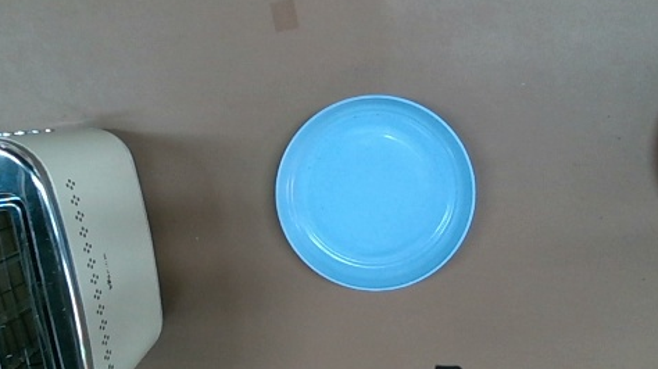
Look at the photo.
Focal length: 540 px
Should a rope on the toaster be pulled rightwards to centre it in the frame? yes
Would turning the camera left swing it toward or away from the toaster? toward
